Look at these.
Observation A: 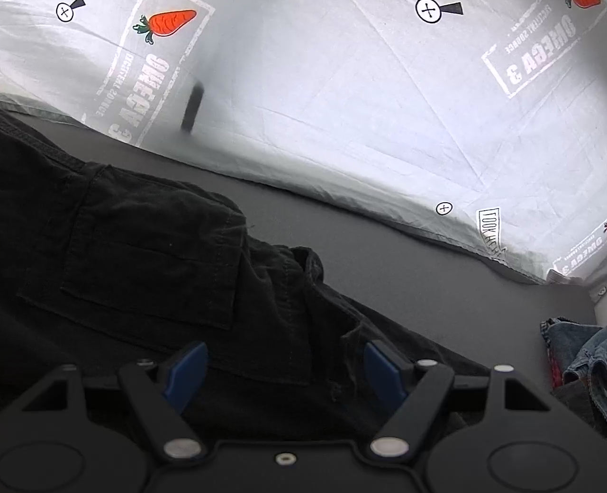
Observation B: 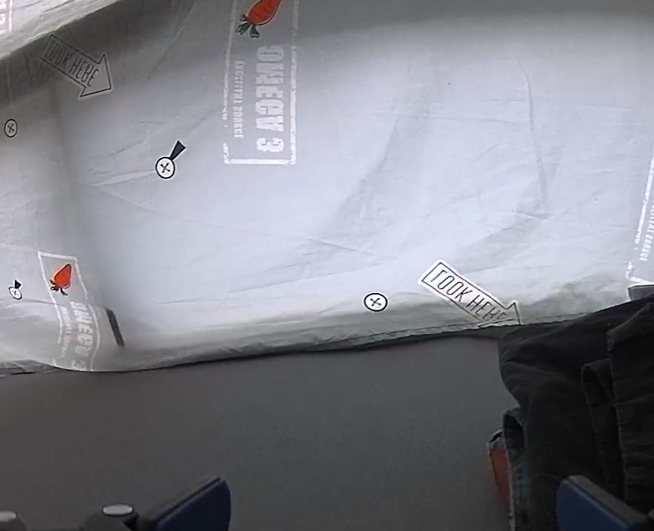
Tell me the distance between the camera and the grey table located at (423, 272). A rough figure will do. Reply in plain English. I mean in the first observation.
Somewhere near 46 centimetres.
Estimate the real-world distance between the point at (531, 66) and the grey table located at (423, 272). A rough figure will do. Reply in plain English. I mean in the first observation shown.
About 31 centimetres, straight-line.
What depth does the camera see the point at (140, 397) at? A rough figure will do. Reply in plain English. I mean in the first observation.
Roughly 7 centimetres from the viewpoint.
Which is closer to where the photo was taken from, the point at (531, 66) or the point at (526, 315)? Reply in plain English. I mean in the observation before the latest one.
The point at (531, 66) sits closer.
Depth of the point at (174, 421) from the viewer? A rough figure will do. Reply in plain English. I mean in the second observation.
Close to 66 centimetres.
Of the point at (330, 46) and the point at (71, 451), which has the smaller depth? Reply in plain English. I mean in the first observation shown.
Pretty sure it's the point at (71, 451).
